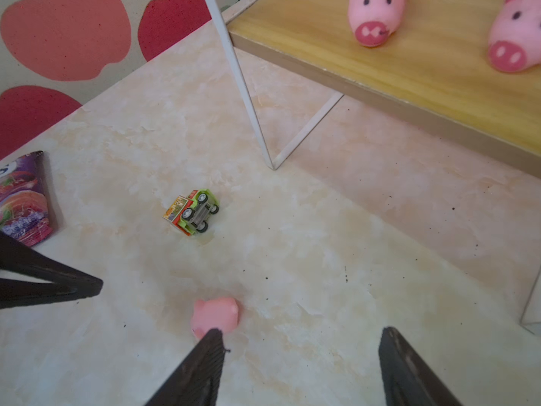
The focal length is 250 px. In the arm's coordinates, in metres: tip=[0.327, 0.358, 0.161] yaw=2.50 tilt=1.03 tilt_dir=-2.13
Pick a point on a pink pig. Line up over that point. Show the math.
Pink pig: pixel (376, 2)
Where the gripper would land: (322, 358)
Error right in the image ≈ 0.044 m
Error up in the image ≈ 0.148 m
Image right, in the arm's axes = (cos(yaw), sin(yaw)) = (cos(2.50), sin(2.50)) = (-0.801, 0.598)
Image up, in the arm's axes = (-sin(yaw), cos(yaw)) = (-0.598, -0.801)
Move = error right × image right + error up × image up = 0.044 × (-0.801, 0.598) + 0.148 × (-0.598, -0.801) = (-0.124, -0.092) m
Target = tip + move = (0.327, 0.358) + (-0.124, -0.092) = (0.203, 0.266) m
Length of the move = √((-0.124)² + (-0.092)²) = 0.154 m
Lined up to begin with (within 0.02 m)? 0.154 ≥ 0.02, so no
